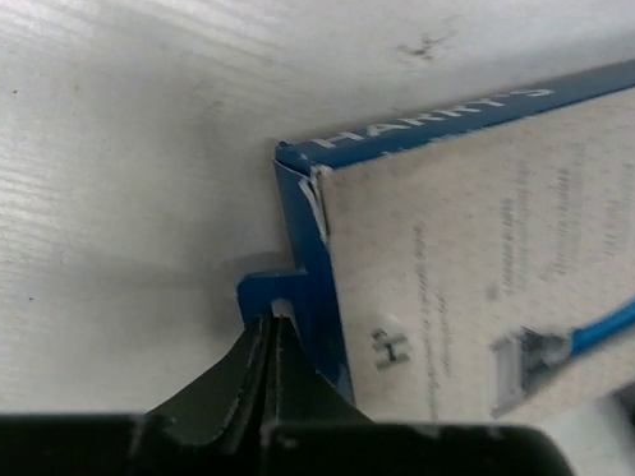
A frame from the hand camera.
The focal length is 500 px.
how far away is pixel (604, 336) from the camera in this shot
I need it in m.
0.176

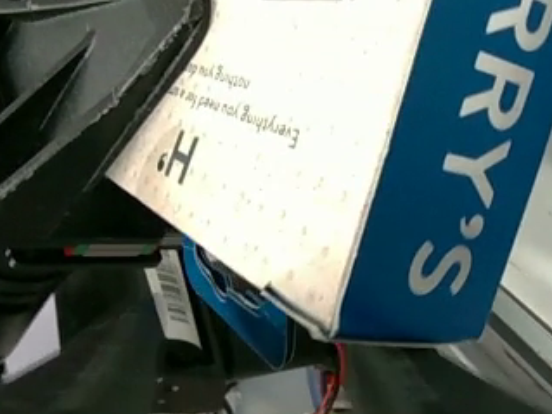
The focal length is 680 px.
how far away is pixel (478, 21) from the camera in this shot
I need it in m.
0.097

